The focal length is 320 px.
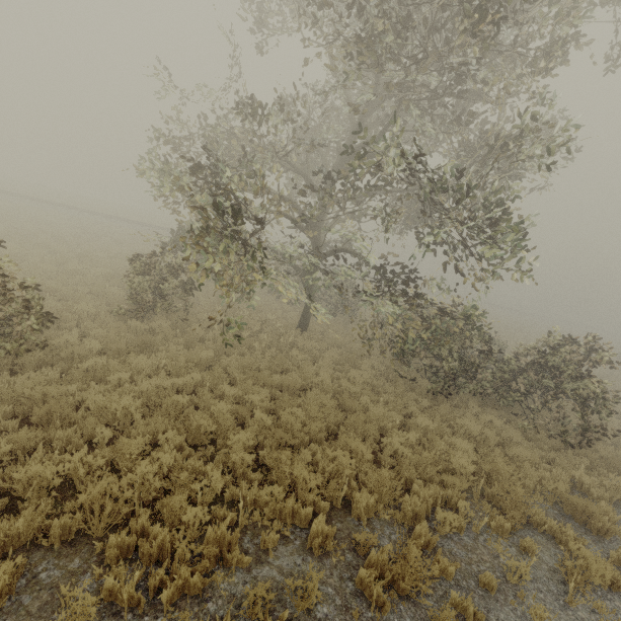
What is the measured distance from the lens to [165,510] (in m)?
4.73

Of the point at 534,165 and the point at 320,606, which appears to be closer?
the point at 320,606

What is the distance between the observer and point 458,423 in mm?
9993

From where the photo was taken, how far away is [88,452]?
5792mm

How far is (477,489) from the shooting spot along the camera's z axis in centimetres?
717

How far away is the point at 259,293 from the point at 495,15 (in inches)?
650

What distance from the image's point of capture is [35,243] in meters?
16.2

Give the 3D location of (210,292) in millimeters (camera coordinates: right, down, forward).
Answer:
(-5325, -946, 17161)

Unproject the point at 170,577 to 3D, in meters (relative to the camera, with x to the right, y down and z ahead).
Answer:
(-1.75, 3.35, 3.99)

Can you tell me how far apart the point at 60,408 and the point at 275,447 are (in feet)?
13.7

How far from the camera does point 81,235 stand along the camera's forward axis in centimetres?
2259

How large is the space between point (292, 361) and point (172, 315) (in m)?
4.57

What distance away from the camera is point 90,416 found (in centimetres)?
636

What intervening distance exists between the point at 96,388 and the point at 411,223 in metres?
12.4

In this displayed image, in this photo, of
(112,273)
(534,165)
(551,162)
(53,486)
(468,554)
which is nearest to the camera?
(53,486)

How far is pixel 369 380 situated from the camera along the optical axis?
11044 millimetres

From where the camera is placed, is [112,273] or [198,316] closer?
[198,316]

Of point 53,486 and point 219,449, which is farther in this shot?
point 219,449

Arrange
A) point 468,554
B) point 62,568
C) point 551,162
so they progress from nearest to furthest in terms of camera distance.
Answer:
point 62,568, point 468,554, point 551,162

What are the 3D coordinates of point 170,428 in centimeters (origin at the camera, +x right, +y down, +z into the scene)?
(-276, 233, 634)

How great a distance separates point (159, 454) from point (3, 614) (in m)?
2.44
